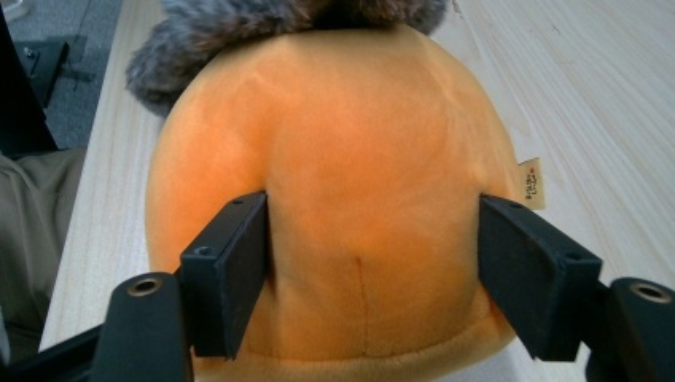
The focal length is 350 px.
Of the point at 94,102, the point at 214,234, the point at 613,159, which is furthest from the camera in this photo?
the point at 94,102

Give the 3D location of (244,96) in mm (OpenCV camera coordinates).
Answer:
(-24, -24, 89)

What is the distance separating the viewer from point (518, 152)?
0.211m

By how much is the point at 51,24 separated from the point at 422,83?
1.619m

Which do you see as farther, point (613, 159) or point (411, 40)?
point (613, 159)

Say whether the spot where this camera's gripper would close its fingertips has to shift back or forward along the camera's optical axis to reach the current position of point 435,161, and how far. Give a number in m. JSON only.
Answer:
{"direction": "back", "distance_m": 0.024}

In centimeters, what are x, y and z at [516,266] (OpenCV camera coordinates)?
(3.9, 1.7, 7.6)

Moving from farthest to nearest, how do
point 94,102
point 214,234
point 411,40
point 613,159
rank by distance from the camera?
point 94,102 → point 613,159 → point 411,40 → point 214,234

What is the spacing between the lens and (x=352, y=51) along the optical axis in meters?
0.091

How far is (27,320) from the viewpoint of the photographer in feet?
0.741

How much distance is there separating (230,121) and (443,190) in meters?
0.058

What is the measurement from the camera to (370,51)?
0.092m

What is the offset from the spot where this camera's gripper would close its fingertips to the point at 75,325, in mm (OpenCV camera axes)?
(-113, 47, 24)

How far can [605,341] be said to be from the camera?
6.1 centimetres

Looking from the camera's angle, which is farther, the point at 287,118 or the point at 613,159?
the point at 613,159

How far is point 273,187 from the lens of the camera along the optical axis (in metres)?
0.087

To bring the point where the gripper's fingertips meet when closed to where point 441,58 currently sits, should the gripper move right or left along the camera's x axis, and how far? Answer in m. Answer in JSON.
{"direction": "right", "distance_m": 0.022}

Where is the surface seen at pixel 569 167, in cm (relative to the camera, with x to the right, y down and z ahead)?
(14.0, -1.4, 20.8)

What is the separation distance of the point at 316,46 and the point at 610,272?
183 mm

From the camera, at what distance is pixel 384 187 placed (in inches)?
3.37

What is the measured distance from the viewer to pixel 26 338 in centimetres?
22.3

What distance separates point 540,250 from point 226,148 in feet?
0.246

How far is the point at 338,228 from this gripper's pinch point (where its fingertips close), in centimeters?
3.0

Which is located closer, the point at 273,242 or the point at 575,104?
the point at 273,242

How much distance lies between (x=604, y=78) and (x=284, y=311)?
0.989ft

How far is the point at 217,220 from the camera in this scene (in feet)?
0.246

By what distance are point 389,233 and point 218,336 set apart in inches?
1.72
